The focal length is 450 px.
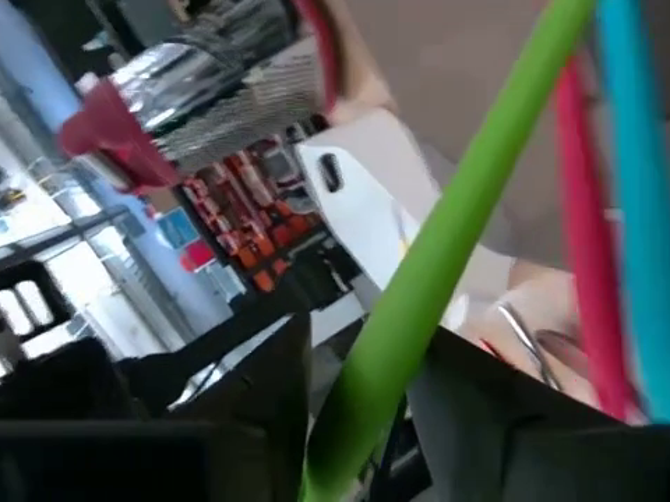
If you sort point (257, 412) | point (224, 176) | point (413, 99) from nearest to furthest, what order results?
point (257, 412), point (413, 99), point (224, 176)

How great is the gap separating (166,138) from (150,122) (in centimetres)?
2.1

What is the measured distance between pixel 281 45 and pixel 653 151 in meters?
0.35

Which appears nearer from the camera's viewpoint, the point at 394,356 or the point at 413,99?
the point at 394,356

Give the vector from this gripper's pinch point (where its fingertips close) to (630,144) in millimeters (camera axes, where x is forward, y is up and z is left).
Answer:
(0, 45, -65)

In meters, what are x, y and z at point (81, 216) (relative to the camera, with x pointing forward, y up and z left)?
(4.377, 0.344, 2.545)

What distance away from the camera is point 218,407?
6.1 centimetres

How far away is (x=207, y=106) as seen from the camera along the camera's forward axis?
0.40 m

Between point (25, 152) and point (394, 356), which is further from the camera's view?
point (25, 152)

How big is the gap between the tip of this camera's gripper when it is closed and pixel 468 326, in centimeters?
48.6

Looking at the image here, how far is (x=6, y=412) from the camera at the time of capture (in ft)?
0.55

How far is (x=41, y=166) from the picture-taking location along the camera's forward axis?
414.7 centimetres

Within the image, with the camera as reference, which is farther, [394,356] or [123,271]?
[123,271]

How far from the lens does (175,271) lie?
15.854 feet

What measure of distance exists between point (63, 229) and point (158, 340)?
4.965 feet

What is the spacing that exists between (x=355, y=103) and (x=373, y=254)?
0.504 feet

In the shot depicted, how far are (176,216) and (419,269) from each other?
2.18 metres

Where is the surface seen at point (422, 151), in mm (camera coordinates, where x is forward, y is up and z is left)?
(367, 80, -69)

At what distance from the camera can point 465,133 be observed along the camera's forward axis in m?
0.32

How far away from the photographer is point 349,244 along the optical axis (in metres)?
0.48

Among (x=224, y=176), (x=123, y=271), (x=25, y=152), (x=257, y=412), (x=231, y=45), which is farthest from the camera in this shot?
(x=123, y=271)

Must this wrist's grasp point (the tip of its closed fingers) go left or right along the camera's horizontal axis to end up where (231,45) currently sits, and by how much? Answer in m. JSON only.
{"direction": "left", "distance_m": 0.095}

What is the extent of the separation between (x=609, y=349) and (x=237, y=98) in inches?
14.46

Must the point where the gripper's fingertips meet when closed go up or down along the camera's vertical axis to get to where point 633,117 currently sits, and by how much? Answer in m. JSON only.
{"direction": "up", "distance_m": 0.051}

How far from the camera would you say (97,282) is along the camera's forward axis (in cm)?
445.6

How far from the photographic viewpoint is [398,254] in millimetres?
444

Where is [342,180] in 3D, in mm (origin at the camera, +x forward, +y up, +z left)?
(471, 73, -7)
